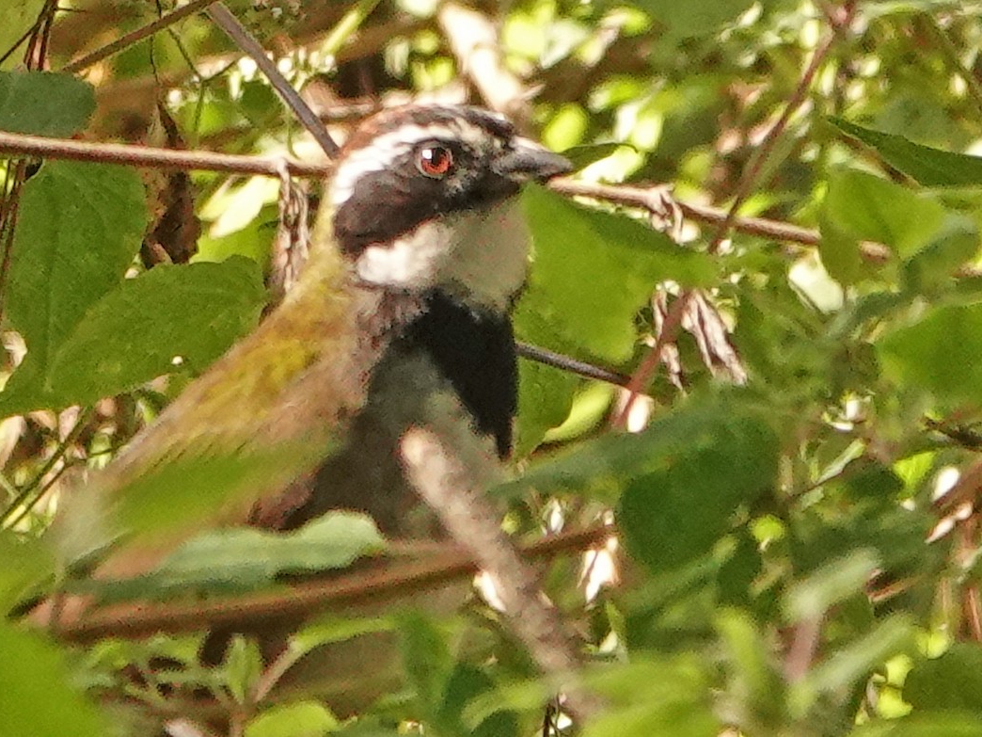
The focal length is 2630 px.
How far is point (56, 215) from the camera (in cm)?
59.6
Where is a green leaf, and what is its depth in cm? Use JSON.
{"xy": [638, 449], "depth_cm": 41.7}
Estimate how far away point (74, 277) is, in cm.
59.2
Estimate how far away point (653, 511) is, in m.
0.443
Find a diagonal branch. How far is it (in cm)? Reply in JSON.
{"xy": [300, 594], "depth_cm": 40.2}
